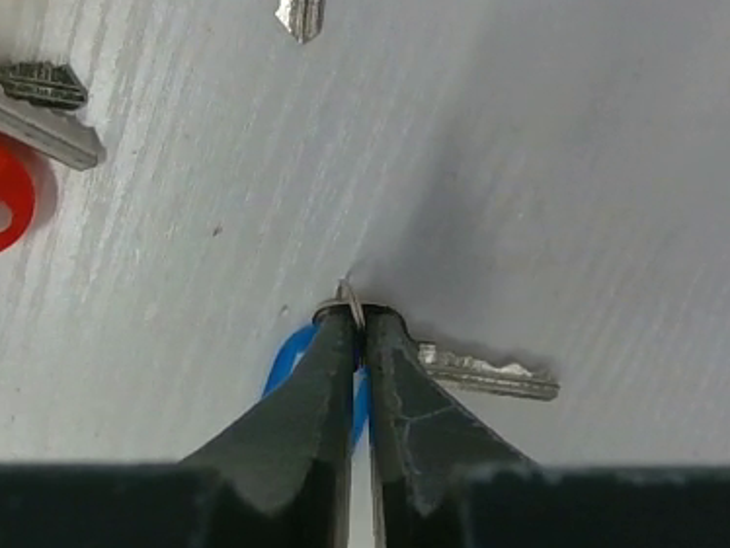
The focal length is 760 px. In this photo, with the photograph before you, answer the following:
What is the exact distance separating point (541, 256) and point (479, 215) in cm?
1.5

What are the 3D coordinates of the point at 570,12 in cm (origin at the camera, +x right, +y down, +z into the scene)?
(3.8, -4.8, 13.7)

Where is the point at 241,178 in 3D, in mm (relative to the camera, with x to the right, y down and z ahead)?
(-24, -18, 145)

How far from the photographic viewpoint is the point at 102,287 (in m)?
0.151

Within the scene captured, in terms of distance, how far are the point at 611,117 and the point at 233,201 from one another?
0.242ft

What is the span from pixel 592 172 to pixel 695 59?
2.8 cm

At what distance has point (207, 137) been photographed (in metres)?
0.143

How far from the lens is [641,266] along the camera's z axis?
0.497ft

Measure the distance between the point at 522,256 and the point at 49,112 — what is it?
94 millimetres

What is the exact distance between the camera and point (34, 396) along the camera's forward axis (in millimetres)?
158

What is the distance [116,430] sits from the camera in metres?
0.160

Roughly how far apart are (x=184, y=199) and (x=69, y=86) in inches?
1.15

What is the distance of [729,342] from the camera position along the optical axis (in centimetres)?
15.7

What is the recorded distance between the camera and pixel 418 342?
0.155 m

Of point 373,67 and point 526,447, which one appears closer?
point 373,67

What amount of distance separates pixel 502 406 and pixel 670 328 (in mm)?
38

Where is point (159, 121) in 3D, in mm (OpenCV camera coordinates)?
(-38, -29, 142)

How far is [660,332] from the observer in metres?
0.156

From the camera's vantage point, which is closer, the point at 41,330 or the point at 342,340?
the point at 342,340

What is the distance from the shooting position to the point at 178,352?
155 millimetres

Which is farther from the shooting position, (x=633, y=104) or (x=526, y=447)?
(x=526, y=447)
